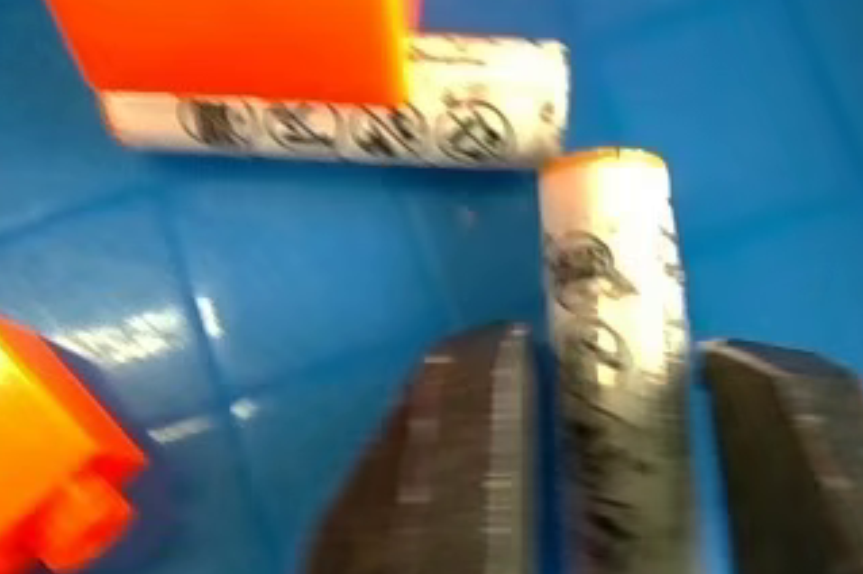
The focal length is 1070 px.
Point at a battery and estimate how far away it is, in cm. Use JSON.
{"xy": [612, 253], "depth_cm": 10.8}
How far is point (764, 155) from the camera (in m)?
0.13
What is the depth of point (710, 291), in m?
0.12
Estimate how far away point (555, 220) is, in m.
0.11
